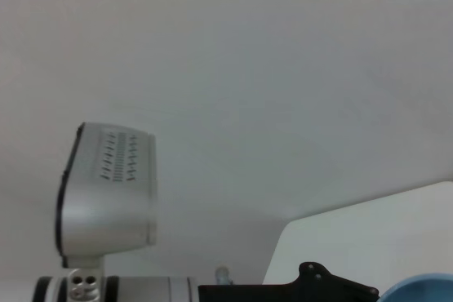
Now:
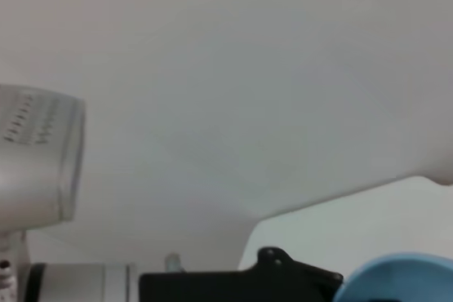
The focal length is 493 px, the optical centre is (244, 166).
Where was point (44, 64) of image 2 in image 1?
[86, 75]
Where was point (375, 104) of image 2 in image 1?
[405, 114]
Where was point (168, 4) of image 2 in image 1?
[206, 22]
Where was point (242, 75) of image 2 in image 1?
[275, 86]
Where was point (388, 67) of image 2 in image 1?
[418, 79]
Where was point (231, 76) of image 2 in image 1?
[264, 87]
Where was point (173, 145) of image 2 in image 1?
[207, 150]
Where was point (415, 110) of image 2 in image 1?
[446, 119]
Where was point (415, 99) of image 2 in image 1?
[446, 110]
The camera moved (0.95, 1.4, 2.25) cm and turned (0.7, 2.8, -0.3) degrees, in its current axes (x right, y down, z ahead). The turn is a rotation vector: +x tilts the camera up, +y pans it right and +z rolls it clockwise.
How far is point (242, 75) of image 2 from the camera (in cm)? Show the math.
Same point in image 1: (275, 86)
Lens distortion: small
Corrected for the turn = (275, 86) rotated by (-0.7, -2.8, 0.3) degrees = (251, 92)
Disparity in y = 92 - 75 = 17 px
Pixels from centre = 92 - 166 = -74 px
Depth = (focal length · move down - pixels from centre · move ahead) / disparity = (493 · 1.4 - (-74) · 2.25) / 17 = (690.2 - (-166.5)) / 17 = 856.7 / 17 = 50.4 cm
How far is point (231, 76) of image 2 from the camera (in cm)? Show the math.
Same point in image 1: (264, 87)
Lens distortion: small
Corrected for the turn = (264, 87) rotated by (-0.7, -2.8, 0.3) degrees = (240, 93)
Disparity in y = 93 - 76 = 17 px
Pixels from centre = 93 - 166 = -73 px
Depth = (focal length · move down - pixels from centre · move ahead) / disparity = (493 · 1.4 - (-73) · 2.25) / 17 = (690.2 - (-164.25)) / 17 = 854.45 / 17 = 50.3 cm
